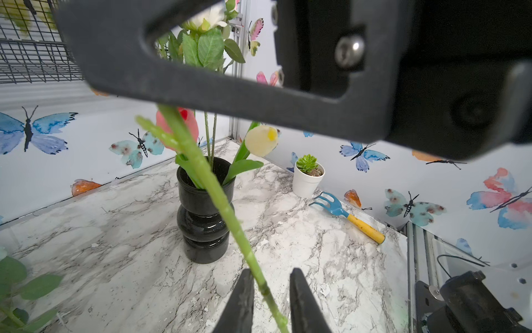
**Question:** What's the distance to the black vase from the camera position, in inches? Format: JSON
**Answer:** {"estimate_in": 12.5}

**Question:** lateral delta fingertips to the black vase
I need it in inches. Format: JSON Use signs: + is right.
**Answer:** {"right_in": -4.6}

